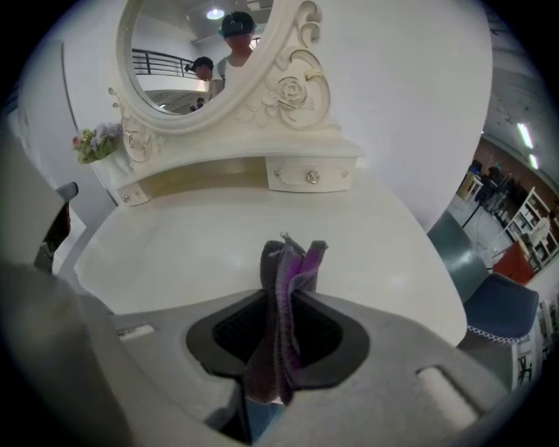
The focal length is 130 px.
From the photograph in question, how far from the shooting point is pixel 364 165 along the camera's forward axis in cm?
34.4

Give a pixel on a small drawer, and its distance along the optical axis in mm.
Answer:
[311, 173], 223 mm

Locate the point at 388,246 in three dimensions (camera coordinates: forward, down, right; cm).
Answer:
(16.3, 3.4, 16.0)

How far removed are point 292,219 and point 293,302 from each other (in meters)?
0.139

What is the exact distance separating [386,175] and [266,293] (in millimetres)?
491

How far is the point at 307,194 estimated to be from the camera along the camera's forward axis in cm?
25.9

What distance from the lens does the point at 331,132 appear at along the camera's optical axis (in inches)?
10.36

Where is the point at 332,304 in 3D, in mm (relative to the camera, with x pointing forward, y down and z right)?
(75, 53, 34)

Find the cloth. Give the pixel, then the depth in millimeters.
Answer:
(285, 296), 95 millimeters

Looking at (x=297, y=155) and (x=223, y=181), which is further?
(x=223, y=181)

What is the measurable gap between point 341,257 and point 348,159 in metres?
0.174

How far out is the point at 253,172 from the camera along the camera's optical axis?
34.4 centimetres

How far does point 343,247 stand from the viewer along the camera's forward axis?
0.170 meters

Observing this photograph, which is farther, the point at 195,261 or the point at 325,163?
the point at 325,163

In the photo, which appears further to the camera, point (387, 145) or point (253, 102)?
point (387, 145)

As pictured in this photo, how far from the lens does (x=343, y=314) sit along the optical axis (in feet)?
0.198

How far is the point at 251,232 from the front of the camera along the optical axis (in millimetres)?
199

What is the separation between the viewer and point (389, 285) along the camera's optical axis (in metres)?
0.125

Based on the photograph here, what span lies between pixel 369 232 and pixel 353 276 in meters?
0.083
